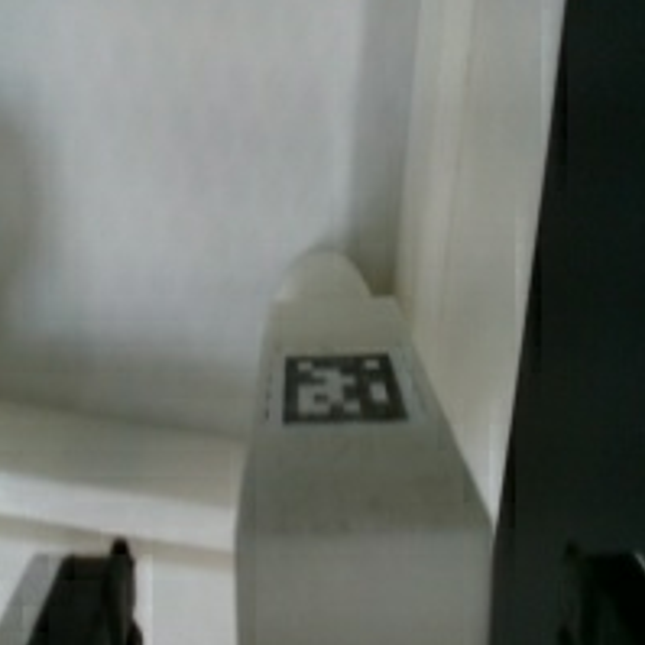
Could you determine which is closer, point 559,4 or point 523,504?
point 559,4

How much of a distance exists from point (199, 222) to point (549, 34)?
94 mm

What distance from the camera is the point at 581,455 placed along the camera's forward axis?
0.165 meters

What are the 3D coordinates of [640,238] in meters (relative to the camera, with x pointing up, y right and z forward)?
(0.014, 0.096, 0.156)

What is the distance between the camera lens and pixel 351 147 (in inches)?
5.72

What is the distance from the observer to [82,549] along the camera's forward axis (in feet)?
0.423

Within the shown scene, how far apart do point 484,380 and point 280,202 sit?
6.2cm

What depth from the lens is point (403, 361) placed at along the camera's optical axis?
98 millimetres

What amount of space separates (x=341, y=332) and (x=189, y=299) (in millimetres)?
58

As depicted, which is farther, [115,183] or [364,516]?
[115,183]

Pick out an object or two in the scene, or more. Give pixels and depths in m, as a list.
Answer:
- leg [351, 494]: 0.065 m

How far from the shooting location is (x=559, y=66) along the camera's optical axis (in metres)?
0.147

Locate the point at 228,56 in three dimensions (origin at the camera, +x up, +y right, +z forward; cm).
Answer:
(4.1, -2.6, 13.9)

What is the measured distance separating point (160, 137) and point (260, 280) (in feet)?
0.117

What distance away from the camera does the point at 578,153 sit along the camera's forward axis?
0.495ft

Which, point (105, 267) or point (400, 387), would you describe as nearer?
point (400, 387)

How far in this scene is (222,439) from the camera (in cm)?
15.3

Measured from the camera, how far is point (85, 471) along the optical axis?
132 millimetres
